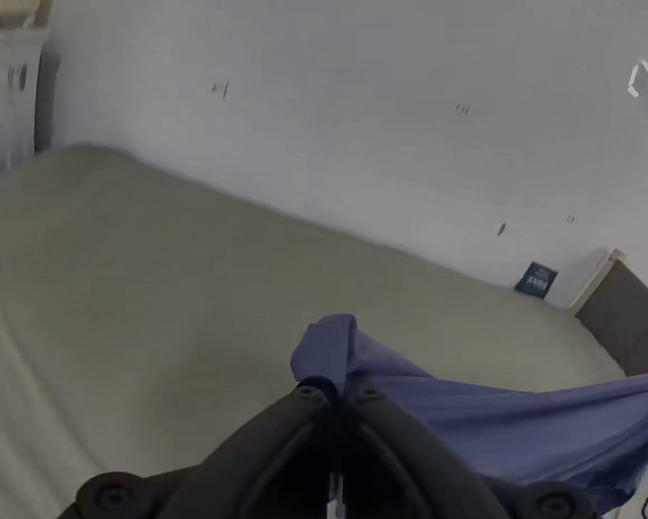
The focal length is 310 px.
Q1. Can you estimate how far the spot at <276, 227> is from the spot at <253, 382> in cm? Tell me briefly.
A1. About 45.8 cm, straight-line.

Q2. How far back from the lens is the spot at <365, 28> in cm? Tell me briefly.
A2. About 64.6 cm from the camera.

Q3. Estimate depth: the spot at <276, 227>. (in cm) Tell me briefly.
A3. Close to 79.1 cm.

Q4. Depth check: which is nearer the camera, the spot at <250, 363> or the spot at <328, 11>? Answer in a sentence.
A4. That's the spot at <250, 363>.

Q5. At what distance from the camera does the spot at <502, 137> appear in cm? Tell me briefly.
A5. 77.3 cm, roughly.

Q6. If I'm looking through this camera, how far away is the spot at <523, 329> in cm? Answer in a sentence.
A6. It's about 81.5 cm away.

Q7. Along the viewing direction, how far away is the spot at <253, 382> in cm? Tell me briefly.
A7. Looks like 40.9 cm.

